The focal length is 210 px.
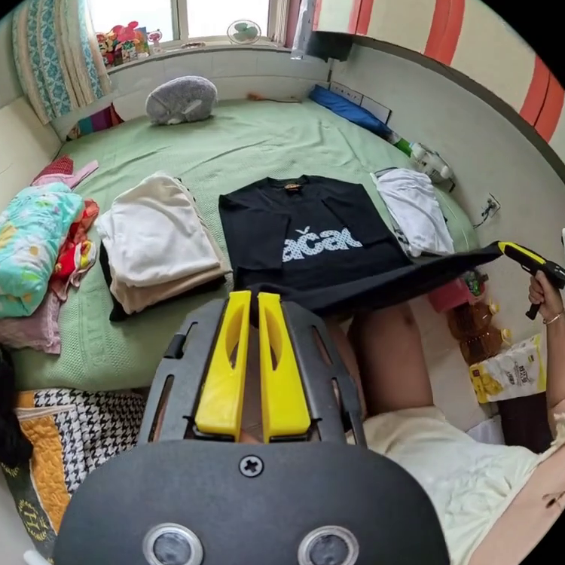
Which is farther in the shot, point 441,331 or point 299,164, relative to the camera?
point 441,331

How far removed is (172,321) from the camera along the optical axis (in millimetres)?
526

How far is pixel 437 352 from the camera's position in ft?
4.280

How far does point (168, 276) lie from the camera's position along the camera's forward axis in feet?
1.561

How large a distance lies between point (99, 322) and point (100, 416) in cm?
30.7

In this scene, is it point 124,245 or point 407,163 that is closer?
point 124,245

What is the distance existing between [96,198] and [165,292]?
0.757 metres

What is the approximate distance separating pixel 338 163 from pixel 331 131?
53.3 cm

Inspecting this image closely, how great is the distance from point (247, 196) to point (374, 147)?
3.791 ft

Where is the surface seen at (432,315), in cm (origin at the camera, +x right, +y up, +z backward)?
(119.7, -22.5, -144.7)

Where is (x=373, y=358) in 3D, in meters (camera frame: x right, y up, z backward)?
(0.273, -0.215, -0.570)

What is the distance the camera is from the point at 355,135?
1363 mm

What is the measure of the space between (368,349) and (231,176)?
84.9 cm

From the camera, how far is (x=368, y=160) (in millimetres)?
1141

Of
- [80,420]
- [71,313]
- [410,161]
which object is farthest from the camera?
[410,161]

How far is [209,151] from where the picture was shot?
3.118 feet

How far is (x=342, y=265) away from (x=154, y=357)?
642mm

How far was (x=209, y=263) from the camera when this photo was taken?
0.553m

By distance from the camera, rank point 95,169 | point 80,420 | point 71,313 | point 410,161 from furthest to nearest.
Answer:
point 410,161
point 95,169
point 71,313
point 80,420

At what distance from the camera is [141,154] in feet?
2.958

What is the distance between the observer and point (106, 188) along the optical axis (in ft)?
2.458

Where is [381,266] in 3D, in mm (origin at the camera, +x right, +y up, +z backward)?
(357, 63, -723)

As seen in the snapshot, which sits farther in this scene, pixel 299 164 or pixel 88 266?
pixel 299 164
